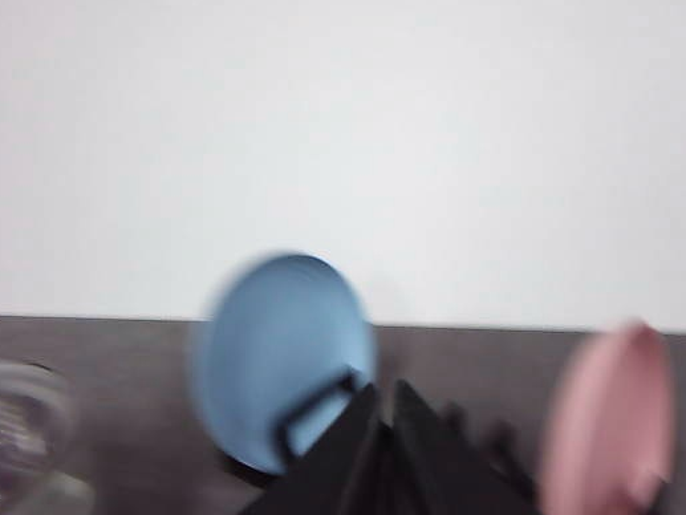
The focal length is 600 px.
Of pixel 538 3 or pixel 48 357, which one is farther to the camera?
pixel 48 357

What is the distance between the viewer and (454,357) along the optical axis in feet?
2.369

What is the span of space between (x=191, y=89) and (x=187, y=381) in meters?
0.363

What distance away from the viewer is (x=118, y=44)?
77.7 cm

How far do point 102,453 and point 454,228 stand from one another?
0.468 m

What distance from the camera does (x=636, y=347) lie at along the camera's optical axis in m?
0.413

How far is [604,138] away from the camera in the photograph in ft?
2.250

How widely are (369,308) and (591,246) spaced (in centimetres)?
30.1

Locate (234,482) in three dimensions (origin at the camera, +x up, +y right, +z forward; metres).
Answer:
(-0.204, -0.098, 0.555)

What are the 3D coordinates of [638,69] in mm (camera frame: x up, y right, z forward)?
(210, 330, 653)

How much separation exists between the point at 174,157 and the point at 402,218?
313 millimetres

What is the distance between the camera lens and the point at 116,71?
2.592 feet

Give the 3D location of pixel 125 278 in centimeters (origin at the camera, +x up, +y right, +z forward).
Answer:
(-3.0, -31.3, 89.4)

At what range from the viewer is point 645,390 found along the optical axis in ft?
1.439

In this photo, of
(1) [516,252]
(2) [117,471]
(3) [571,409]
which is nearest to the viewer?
(3) [571,409]

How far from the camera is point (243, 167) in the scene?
31.39 inches

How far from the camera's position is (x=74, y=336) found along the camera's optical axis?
85.5cm

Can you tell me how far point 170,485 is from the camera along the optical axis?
0.560 metres

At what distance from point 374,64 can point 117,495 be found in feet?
1.734

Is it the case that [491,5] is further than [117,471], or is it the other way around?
[491,5]

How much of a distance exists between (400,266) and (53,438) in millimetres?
478

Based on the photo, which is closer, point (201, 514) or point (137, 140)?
point (201, 514)

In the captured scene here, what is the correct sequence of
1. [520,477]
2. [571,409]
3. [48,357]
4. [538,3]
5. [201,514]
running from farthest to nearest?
[48,357] → [538,3] → [201,514] → [520,477] → [571,409]
